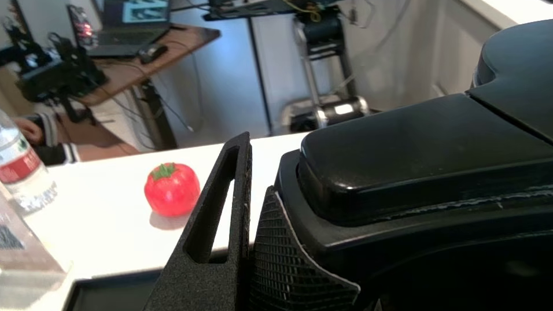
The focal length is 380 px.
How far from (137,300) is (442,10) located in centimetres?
122.5

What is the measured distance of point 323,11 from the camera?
1.34 meters

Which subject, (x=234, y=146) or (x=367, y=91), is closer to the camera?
(x=234, y=146)

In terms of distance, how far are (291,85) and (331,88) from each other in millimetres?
400

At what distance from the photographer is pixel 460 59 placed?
116.5 centimetres

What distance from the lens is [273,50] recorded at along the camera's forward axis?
1.78 meters

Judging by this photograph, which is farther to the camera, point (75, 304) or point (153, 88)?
point (153, 88)

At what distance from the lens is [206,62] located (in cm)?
182.3

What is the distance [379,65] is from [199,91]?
88.2cm

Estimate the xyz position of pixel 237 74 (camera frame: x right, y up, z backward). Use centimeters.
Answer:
(-19.5, 39.9, -185.5)

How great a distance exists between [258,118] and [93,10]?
0.92 metres

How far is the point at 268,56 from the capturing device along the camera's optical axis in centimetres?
180.2

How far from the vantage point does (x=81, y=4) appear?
163.6 centimetres

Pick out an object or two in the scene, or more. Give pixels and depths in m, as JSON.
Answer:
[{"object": "red tomato", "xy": [172, 188], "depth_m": 0.501}]

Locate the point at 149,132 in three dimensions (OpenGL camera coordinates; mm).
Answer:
(-550, 98, -1607)

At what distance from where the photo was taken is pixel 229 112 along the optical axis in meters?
1.99

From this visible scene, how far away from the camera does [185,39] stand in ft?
4.25

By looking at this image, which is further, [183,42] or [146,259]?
[183,42]
